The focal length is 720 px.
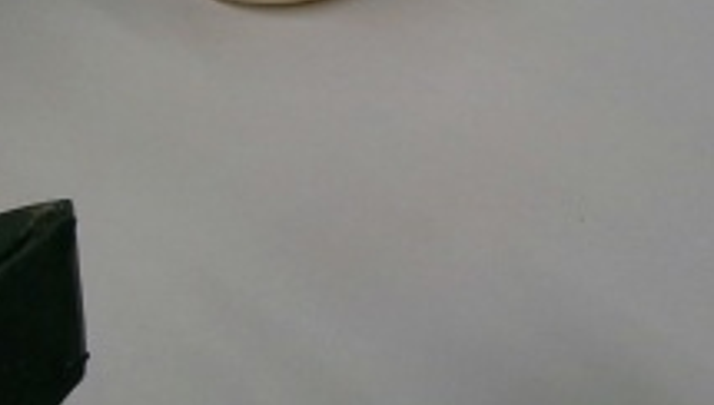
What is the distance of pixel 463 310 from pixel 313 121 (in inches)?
3.66

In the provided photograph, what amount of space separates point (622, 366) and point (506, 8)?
16.8 cm

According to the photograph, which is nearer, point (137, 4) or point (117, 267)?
point (117, 267)

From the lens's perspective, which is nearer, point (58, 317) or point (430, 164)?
point (58, 317)

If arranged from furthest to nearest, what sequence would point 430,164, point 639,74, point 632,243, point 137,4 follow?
1. point 137,4
2. point 639,74
3. point 430,164
4. point 632,243

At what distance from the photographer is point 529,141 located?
251 millimetres

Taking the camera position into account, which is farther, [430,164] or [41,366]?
[430,164]

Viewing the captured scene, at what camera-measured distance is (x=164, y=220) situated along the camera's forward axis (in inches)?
9.18

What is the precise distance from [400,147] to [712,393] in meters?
0.121

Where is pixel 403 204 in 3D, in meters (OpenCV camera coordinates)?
(0.015, 0.000, 0.234)

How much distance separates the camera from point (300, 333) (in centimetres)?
20.4

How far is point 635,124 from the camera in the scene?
25.4 cm

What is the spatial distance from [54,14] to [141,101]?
0.259 feet

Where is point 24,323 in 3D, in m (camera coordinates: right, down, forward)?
(-0.036, 0.013, 0.078)

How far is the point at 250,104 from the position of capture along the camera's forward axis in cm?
26.8

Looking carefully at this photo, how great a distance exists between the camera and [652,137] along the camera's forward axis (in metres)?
0.249

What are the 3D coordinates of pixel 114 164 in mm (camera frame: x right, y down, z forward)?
(-84, -14, 250)

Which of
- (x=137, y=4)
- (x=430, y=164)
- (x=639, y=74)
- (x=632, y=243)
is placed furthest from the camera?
(x=137, y=4)

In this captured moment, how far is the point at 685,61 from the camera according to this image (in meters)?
0.276

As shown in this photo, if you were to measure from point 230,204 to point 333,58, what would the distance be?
0.267 feet

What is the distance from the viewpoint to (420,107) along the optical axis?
264 millimetres

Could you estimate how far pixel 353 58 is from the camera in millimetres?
284

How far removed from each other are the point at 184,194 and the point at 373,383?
93 mm
